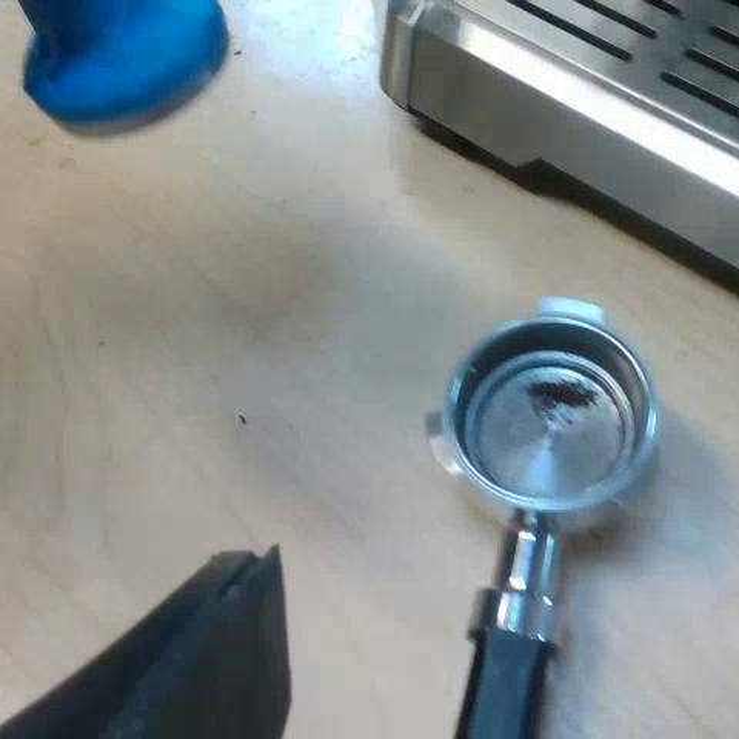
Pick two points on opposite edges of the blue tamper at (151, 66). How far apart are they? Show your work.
Actual span ≈ 4.8 cm
Edge pixels: (23, 66), (222, 66)
Span in the image = 222 − 23 = 199 px
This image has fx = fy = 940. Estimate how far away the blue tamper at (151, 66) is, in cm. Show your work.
Distance from the camera = focal length × actual span / span in the image = 940 × 4.8 / 199 = 22.7 cm
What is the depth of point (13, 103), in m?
0.419
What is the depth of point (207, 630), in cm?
8.9
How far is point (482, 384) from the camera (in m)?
0.274
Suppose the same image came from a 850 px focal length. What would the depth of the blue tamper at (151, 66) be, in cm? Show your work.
Distance from the camera = focal length × actual span / span in the image = 850 × 4.8 / 199 = 20.5 cm
